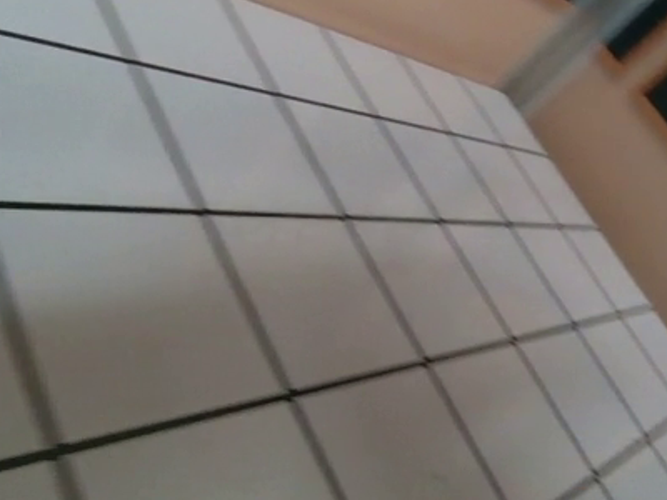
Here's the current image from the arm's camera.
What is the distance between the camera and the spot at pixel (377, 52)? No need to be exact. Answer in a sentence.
Looking through the camera, the spot at pixel (377, 52) is about 59 centimetres away.
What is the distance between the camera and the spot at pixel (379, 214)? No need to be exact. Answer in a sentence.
Looking through the camera, the spot at pixel (379, 214) is about 43 centimetres away.
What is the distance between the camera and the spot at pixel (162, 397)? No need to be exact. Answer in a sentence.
Looking through the camera, the spot at pixel (162, 397) is about 25 centimetres away.
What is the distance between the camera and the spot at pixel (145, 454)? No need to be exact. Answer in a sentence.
Looking through the camera, the spot at pixel (145, 454) is about 23 centimetres away.
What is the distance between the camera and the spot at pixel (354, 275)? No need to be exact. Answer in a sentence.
Looking through the camera, the spot at pixel (354, 275) is about 37 centimetres away.
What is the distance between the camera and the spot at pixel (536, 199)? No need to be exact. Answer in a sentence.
Looking through the camera, the spot at pixel (536, 199) is about 62 centimetres away.
